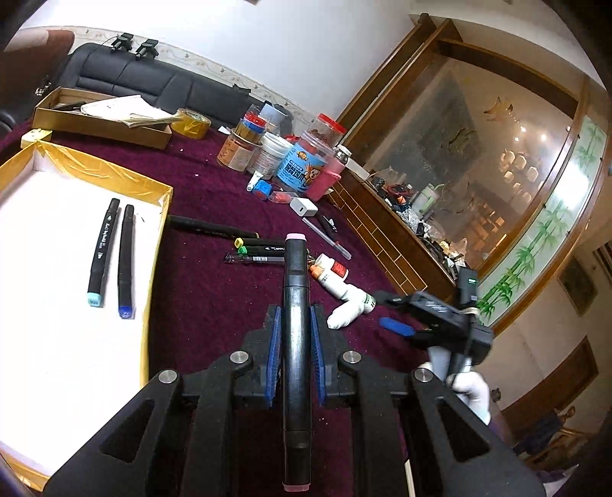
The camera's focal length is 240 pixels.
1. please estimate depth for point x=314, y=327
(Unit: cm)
10.3 cm
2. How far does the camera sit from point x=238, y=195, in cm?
43.7 cm
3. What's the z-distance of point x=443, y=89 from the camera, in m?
1.144 m
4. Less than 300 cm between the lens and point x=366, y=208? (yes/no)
Yes
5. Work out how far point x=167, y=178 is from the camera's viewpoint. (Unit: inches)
13.1 in
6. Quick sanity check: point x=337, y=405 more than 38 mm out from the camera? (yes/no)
Yes
